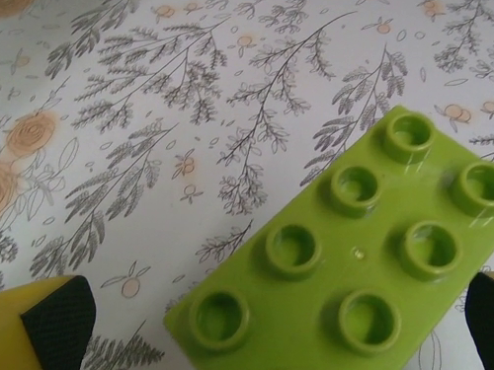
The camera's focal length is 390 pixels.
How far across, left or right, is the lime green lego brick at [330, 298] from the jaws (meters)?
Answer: right by 0.008
